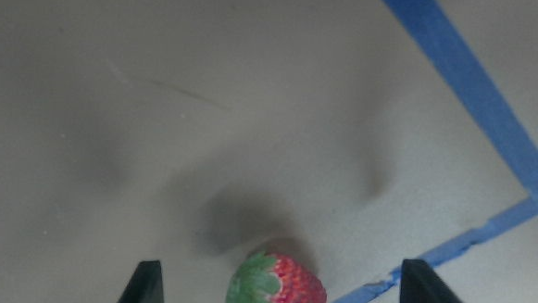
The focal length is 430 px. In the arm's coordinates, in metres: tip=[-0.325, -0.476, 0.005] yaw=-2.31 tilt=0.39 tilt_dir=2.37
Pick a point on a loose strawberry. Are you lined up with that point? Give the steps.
Loose strawberry: at (276, 298)
Spot straight below the gripper: (280, 273)
Offset right in the picture ~ -0.003 m
Offset up in the picture ~ 0.003 m
Picture right, in the arm's axes = (cos(yaw), sin(yaw)) = (cos(-2.31), sin(-2.31)) = (-0.674, -0.739)
Picture up, in the arm's axes = (-sin(yaw), cos(yaw)) = (0.739, -0.674)
Move = offset right * picture right + offset up * picture up = -0.003 * (-0.674, -0.739) + 0.003 * (0.739, -0.674) = (0.004, 0.000) m
Goal = tip + move = (-0.325, -0.476) + (0.004, 0.000) = (-0.321, -0.476) m
Length of the move = sqrt(0.004**2 + 0.000**2) = 0.004 m
Lined up (within 0.02 m)? 0.004 < 0.02, so yes
